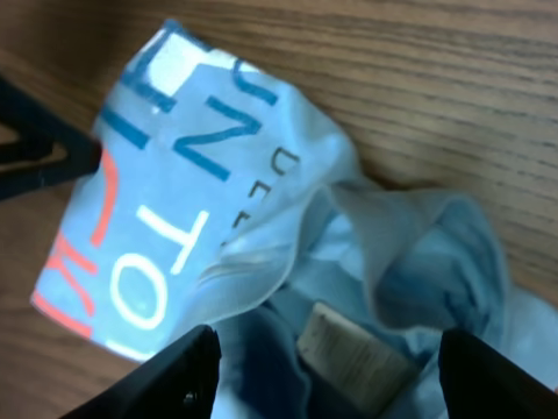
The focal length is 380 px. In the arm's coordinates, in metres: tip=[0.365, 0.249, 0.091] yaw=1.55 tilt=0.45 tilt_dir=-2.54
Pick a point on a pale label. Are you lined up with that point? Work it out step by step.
Pale label: at (349, 342)
Where the gripper would land: (365, 289)
Offset right in the image ≈ -0.005 m
Offset up in the image ≈ -0.020 m
Image right, in the arm's axes = (cos(yaw), sin(yaw)) = (cos(1.55), sin(1.55)) = (0.021, 1.000)
Image up, in the arm's axes = (-sin(yaw), cos(yaw)) = (-1.000, 0.021)
Move = offset right × image right + offset up × image up = -0.005 × (0.021, 1.000) + (-0.020) × (-1.000, 0.021) = (0.020, -0.005) m
Target = tip + move = (0.365, 0.249) + (0.020, -0.005) = (0.385, 0.244) m
Distance to move = √(0.020² + (-0.005)²) = 0.021 m
Lined up (within 0.02 m)? 0.021 ≥ 0.02, so no
